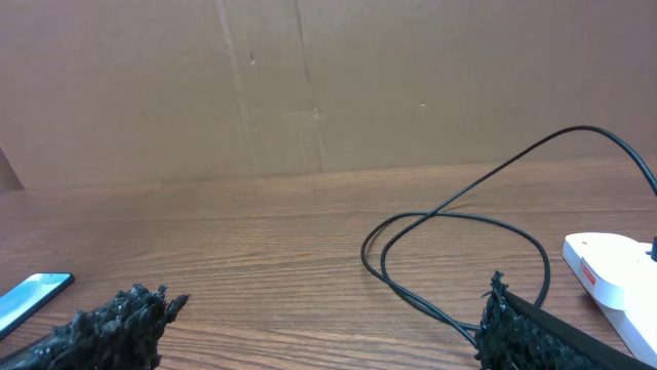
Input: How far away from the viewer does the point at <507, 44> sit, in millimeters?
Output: 504 millimeters
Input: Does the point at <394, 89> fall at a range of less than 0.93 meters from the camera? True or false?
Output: True
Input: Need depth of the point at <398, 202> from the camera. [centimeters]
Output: 50.9 centimeters
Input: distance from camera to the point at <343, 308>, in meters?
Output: 0.337 meters
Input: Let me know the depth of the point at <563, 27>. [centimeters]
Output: 48.0 centimeters
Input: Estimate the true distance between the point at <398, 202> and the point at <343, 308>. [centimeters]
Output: 21.9 centimeters
